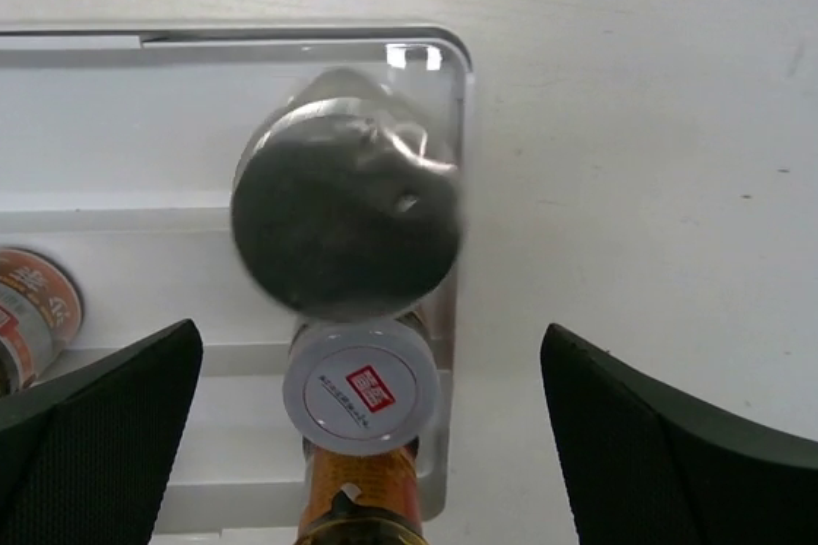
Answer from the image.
the tray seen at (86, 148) lateral displacement from the jaws - left: 14.2 centimetres
TCP approach distance the tray - 13.6 centimetres
